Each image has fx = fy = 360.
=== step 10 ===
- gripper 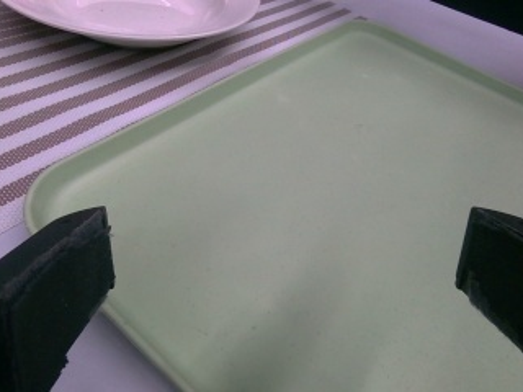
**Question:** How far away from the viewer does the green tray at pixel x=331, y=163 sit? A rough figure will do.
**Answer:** Around 235 millimetres

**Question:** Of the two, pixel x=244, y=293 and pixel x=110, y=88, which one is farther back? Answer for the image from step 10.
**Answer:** Pixel x=110, y=88

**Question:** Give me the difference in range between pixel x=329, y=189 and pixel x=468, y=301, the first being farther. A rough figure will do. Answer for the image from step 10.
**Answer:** Around 34 millimetres

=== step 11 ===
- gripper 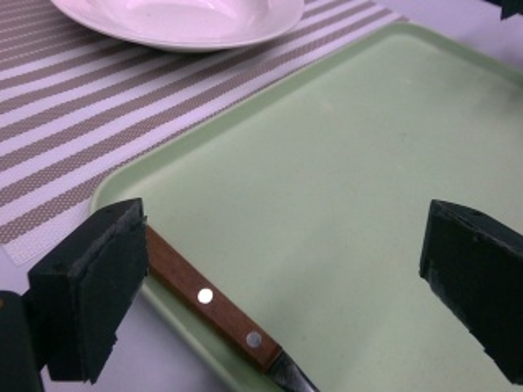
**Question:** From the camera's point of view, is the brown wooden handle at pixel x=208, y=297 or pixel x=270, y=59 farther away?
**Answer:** Pixel x=270, y=59

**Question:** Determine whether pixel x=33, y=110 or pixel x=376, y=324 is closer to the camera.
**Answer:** Pixel x=376, y=324

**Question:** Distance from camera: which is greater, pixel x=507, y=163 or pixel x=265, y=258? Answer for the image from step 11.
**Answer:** Pixel x=507, y=163

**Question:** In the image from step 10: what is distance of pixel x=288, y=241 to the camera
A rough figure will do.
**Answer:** Around 189 millimetres

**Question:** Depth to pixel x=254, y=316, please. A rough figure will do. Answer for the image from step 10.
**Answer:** Around 158 millimetres

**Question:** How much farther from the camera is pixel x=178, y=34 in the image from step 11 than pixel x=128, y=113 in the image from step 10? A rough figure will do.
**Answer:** 67 millimetres

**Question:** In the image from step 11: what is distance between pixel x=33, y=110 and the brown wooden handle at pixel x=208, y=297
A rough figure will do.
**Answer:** Around 175 millimetres

